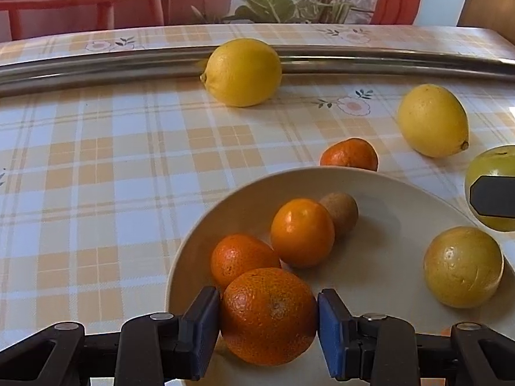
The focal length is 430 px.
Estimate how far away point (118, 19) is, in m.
0.72
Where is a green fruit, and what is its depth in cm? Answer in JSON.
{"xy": [507, 160], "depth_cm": 19.2}
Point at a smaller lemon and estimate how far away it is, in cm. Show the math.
Position in the image: (243, 68)
Edge pixels: (210, 56), (276, 89)
Apparent size = sqrt((276 - 210)^2 + (89 - 56)^2) = 74 px
Real size: about 5.9 cm
Distance from the camera = focal length * real size / apparent size = 430 * 5.9 / 74 = 34.3 cm
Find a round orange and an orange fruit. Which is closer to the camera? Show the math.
Round orange: at (237, 253), depth: about 20.7 cm
Orange fruit: at (269, 316), depth: about 13.3 cm
Compare the depths: 13.3 < 20.7
Answer: orange fruit
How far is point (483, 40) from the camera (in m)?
0.58
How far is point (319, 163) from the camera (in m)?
0.29
